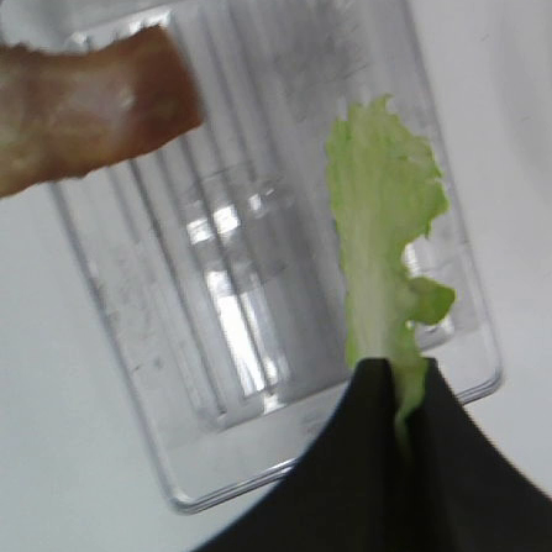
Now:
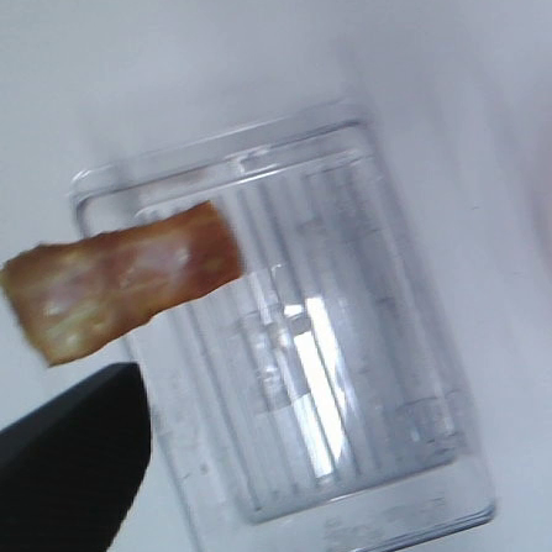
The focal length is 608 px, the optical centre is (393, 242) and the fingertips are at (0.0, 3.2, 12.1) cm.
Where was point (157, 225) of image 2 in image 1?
[93, 55]
